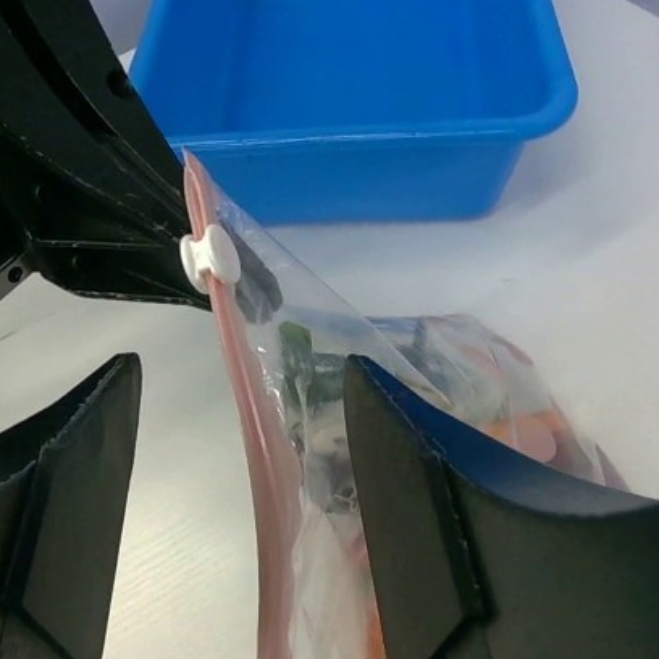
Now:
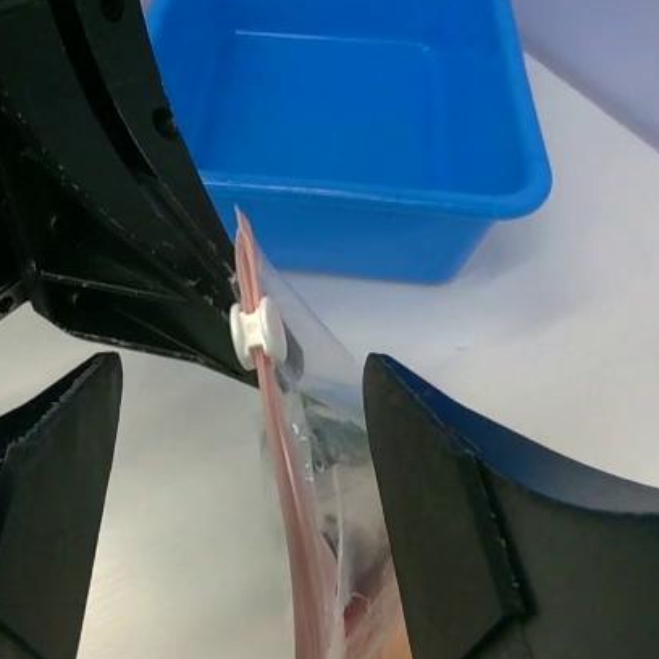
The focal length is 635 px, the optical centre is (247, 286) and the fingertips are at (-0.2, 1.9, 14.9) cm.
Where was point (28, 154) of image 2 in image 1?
out of view
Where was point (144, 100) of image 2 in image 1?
[96, 66]
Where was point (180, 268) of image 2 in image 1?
[146, 215]
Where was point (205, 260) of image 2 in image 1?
[171, 205]
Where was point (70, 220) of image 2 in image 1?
[51, 188]
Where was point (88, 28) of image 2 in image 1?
[29, 8]
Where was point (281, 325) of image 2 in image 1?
[233, 250]
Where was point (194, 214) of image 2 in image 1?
[155, 163]
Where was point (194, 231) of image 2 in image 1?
[157, 180]
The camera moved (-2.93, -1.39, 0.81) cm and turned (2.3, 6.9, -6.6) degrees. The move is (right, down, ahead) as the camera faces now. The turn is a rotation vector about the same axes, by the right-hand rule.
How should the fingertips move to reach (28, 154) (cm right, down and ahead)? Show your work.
Same point in image 1: out of view, so can't triangulate
Depth by eye ≈ 16.8 cm
Right of the camera = (x - centre x) × depth / focal length = (28 - 247) × 16.8 / 635 = -5.8 cm
Down from the camera = (y - centre y) × depth / focal length = (154 - 286) × 16.8 / 635 = -3.5 cm
From the fingertips = (right, down, depth) - fingertips = (-5.8, -3.5, 16.8) - (-0.2, 1.9, 14.9) = (-5.6, -5.4, 1.9) cm
Would the fingertips close on that exact spot? no
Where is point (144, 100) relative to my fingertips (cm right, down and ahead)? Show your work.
Same point in image 1: (96, 66)
Lens distortion: small
With the camera's turn undone = (96, 66) rotated by (-2.3, -6.9, 6.6) degrees = (41, 67)
Disparity in x = 41 - 144 = -103 px
Pixels from centre = 41 - 247 = -206 px
Depth = (focal length × move right - pixels from centre × move ahead) / disparity = (635 × (-2.93) - (-206) × 0.81) / (-103) = (-1860.55 - (-166.86)) / (-103) = -1693.69 / (-103) = 16.4 cm
Right of the camera = (x - centre x) × depth / focal length = (144 - 247) × 16.4 / 635 = -2.7 cm
Down from the camera = (y - centre y) × depth / focal length = (100 - 286) × 16.4 / 635 = -4.8 cm
From the fingertips = (right, down, depth) - fingertips = (-2.7, -4.8, 16.4) - (-0.2, 1.9, 14.9) = (-2.5, -6.7, 1.5) cm
Would the fingertips close on that exact spot? no
